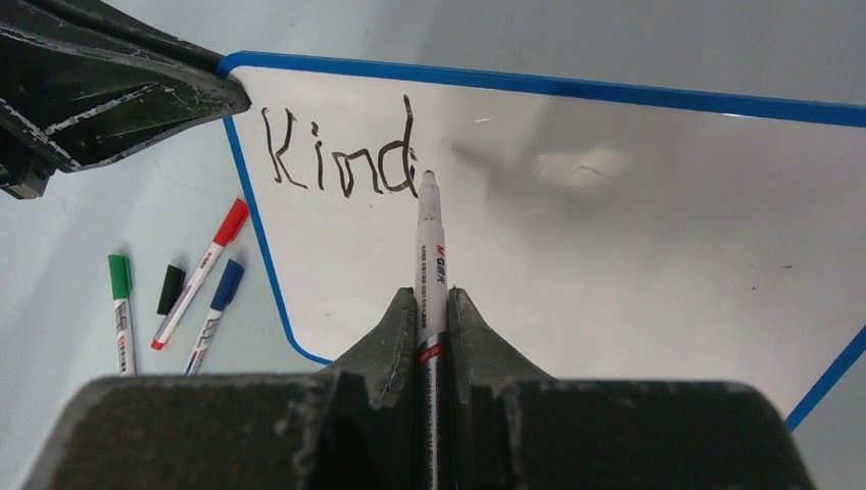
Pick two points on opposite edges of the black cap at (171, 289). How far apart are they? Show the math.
Actual size ≈ 3.9 cm
Edges: (166, 314), (177, 268)
Size in the image = √((177 - 166)² + (314 - 268)²) = 47 px
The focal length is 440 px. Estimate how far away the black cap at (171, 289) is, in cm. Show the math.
Distance = focal length × actual size / size in the image = 440 × 3.9 / 47 = 36.5 cm
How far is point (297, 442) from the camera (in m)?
0.033
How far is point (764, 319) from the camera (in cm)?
19.5
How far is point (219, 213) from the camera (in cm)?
38.3
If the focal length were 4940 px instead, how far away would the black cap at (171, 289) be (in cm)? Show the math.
Distance = focal length × actual size / size in the image = 4940 × 3.9 / 47 = 409.9 cm
